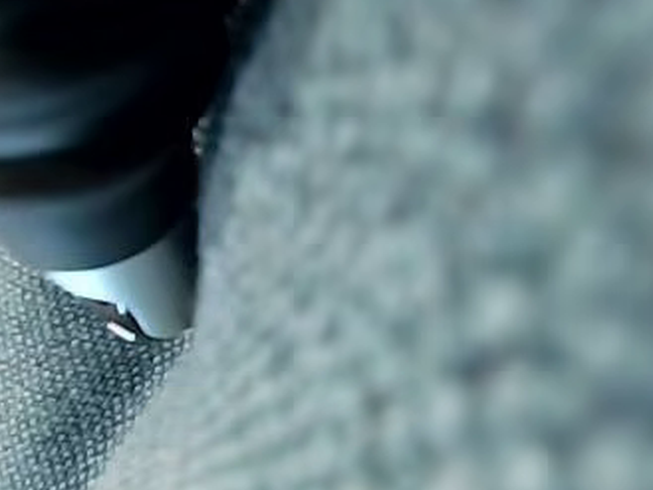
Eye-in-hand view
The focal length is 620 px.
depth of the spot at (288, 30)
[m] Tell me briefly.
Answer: The camera sees the spot at (288, 30) at a depth of 0.068 m.
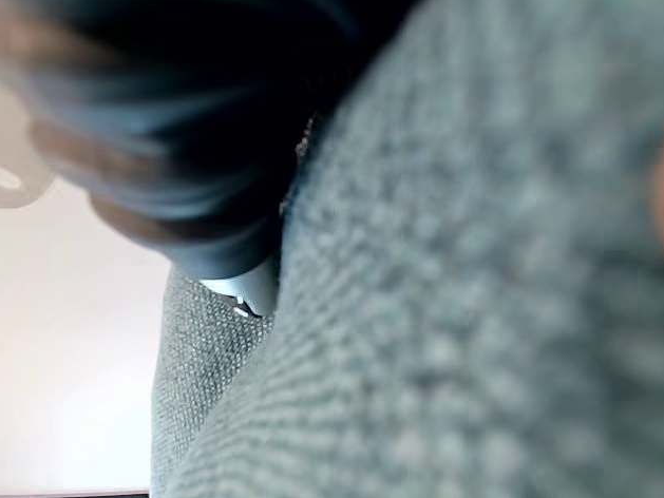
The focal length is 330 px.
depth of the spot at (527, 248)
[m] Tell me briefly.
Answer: The camera sees the spot at (527, 248) at a depth of 0.046 m.
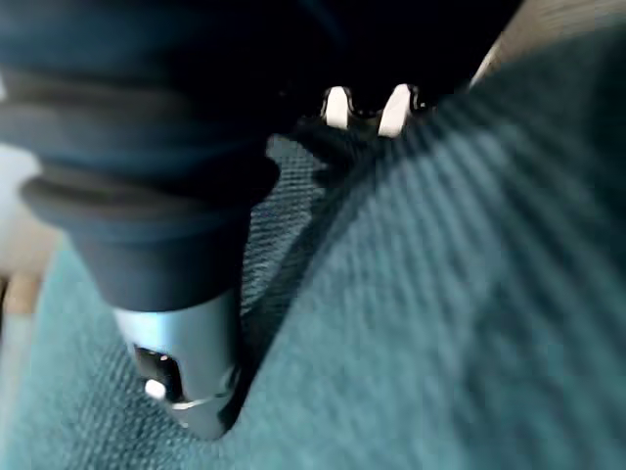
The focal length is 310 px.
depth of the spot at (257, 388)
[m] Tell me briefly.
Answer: The camera sees the spot at (257, 388) at a depth of 0.070 m.
